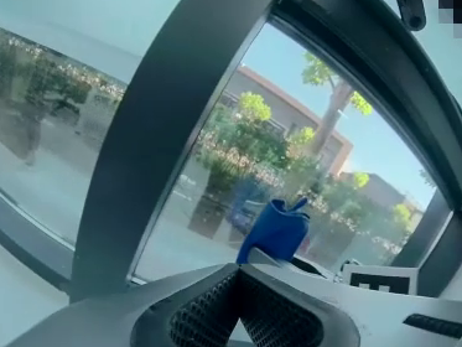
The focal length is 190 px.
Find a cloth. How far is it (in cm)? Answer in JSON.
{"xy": [275, 229], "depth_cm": 22.5}
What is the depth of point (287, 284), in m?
0.08
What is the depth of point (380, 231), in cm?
50.4
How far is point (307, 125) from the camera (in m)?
0.36
